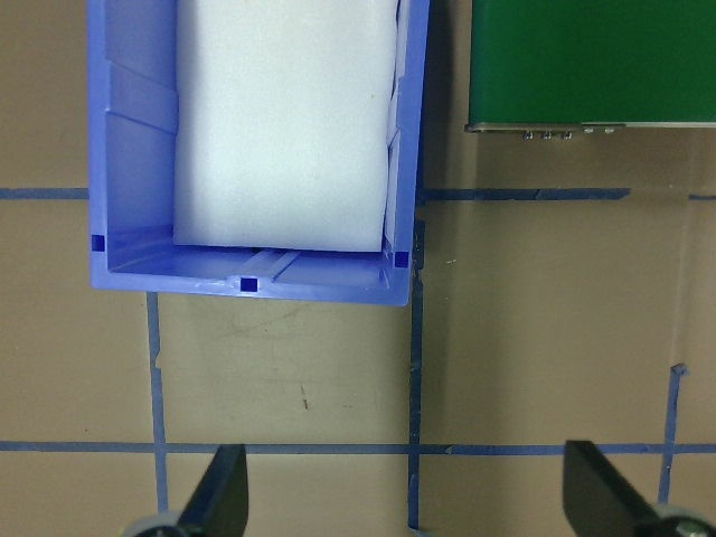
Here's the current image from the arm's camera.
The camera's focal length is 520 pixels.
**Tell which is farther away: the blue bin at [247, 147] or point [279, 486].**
Point [279, 486], by depth.

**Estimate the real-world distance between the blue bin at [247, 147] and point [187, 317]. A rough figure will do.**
approx 17 cm

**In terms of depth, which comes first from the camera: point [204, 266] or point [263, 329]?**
point [204, 266]

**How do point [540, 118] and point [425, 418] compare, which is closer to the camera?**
Point [540, 118] is the nearer one.

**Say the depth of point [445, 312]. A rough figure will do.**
47 cm.

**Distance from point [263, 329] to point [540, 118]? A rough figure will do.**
Looks like 29 cm.

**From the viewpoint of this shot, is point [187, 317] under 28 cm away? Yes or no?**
no

